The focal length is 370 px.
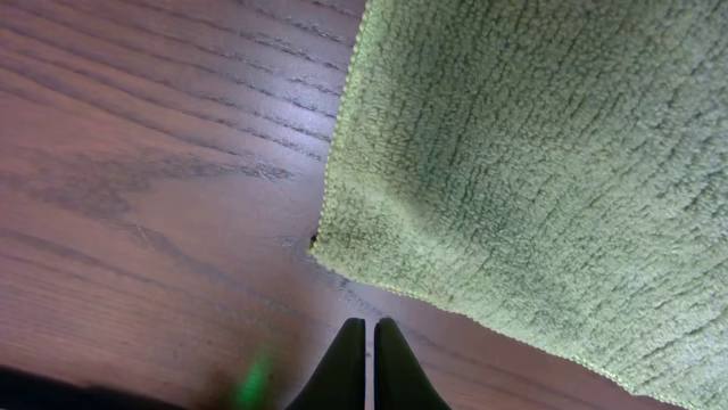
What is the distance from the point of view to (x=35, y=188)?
0.141 meters

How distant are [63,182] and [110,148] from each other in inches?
1.21

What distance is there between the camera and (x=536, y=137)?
0.327 ft

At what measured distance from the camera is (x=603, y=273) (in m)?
0.119

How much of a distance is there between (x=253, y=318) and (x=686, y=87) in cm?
17.3

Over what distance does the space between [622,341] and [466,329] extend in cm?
5.6

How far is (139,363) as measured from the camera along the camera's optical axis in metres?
0.205

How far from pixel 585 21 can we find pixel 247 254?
13.2 cm

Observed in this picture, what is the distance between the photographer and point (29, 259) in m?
0.165

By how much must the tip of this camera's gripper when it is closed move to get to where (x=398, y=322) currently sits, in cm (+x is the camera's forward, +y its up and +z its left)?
(6.3, -1.6, -1.4)

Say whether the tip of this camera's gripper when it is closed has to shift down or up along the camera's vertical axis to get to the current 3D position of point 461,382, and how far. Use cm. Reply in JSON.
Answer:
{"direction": "down", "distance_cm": 5.1}

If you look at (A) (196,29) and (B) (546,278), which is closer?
(A) (196,29)

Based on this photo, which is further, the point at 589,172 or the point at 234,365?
the point at 234,365

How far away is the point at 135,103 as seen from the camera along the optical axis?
11.6 centimetres

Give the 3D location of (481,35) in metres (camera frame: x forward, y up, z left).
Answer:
(0.090, 0.041, -0.028)

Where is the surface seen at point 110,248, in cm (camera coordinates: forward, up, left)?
(15.5, -1.8, 10.9)

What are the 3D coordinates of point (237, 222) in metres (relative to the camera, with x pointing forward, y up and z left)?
(0.138, -0.006, 0.049)

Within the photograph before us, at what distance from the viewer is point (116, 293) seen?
6.74 inches

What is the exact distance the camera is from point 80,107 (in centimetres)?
11.9

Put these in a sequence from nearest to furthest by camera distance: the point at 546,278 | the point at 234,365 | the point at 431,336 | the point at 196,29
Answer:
the point at 196,29, the point at 546,278, the point at 431,336, the point at 234,365

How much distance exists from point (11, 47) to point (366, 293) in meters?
0.141

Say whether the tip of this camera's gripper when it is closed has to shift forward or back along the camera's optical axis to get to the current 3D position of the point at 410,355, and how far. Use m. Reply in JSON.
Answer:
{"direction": "back", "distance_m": 0.023}

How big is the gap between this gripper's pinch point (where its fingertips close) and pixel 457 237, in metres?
0.044

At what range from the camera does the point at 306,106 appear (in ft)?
0.360

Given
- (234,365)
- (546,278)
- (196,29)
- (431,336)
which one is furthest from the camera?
(234,365)

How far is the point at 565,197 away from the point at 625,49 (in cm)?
4.0
